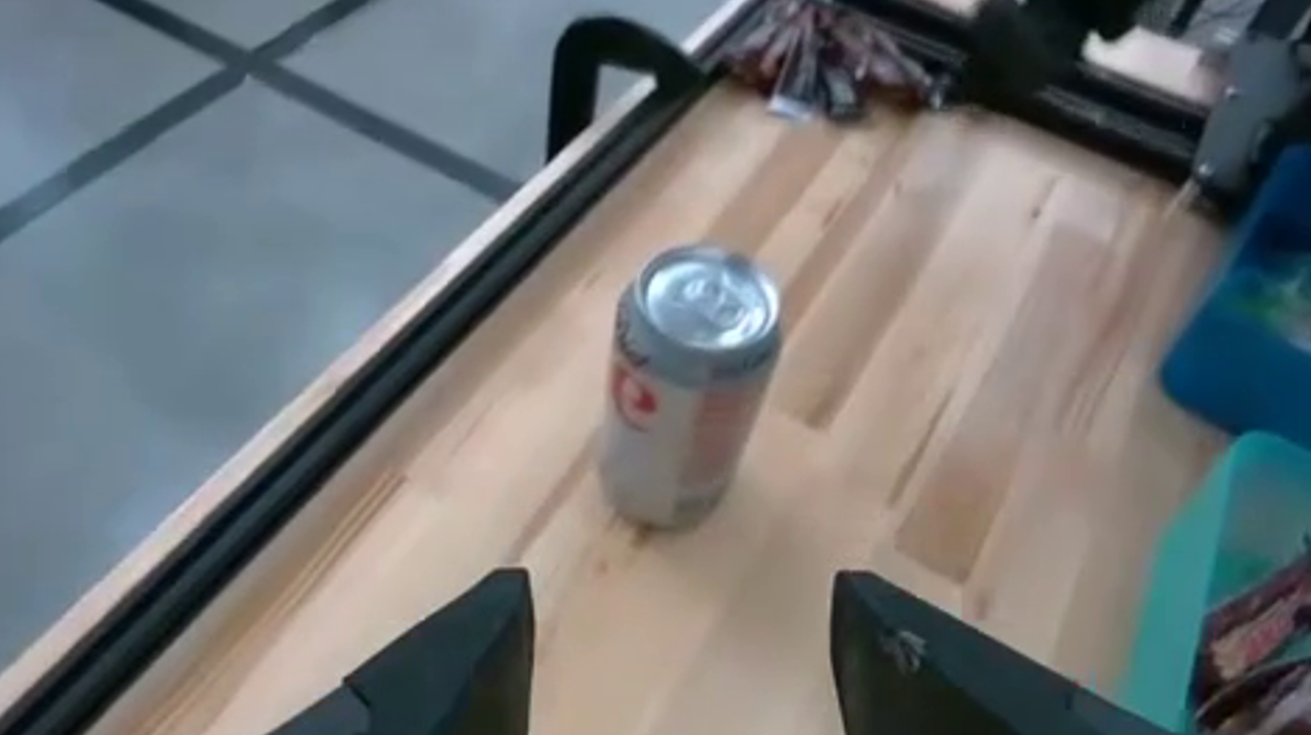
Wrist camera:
| the silver can aperture needed | 0.058 meters |
| the silver can depth | 0.328 meters |
